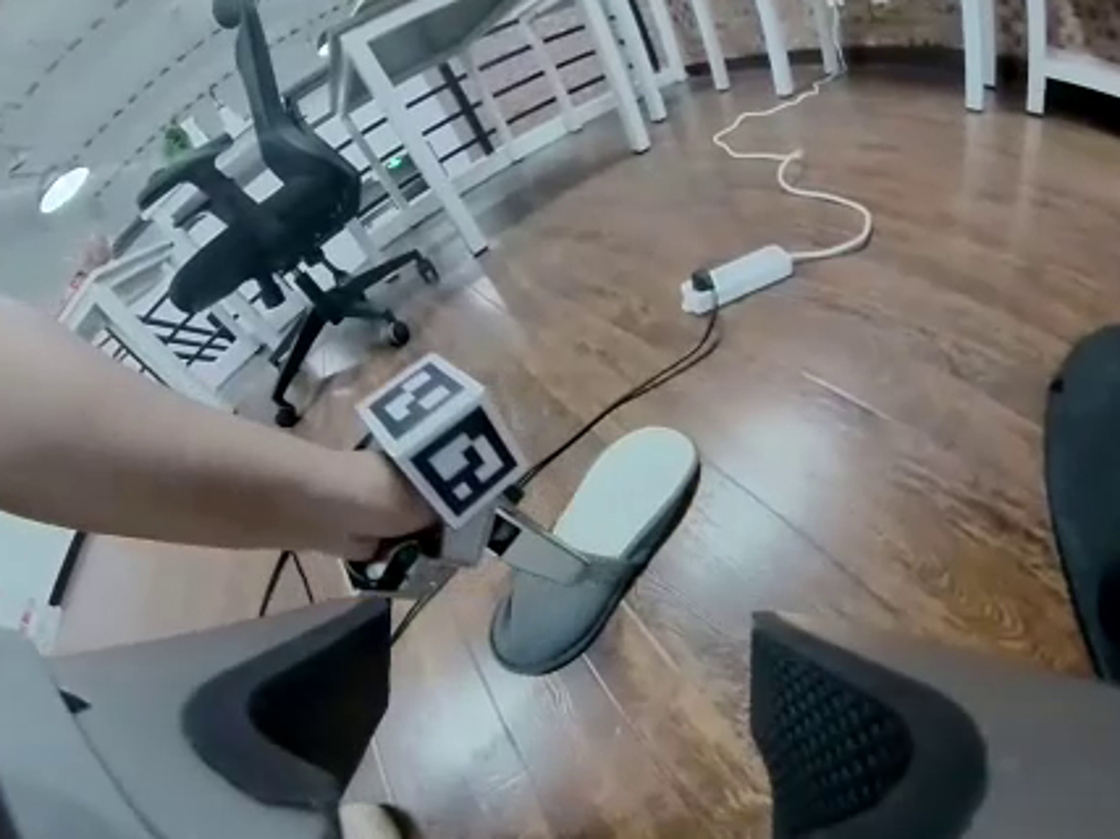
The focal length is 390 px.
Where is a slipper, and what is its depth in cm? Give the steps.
Pixel: (636, 494)
Endpoints: (509, 669), (679, 433)
Size in the image = √((679 - 509)² + (669 - 433)²) = 291 px
Actual size ≈ 33.6 cm
Distance = focal length · actual size / size in the image = 390 · 33.6 / 291 = 45.0 cm
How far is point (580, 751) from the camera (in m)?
0.313
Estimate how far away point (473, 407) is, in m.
0.223
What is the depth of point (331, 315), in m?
1.125
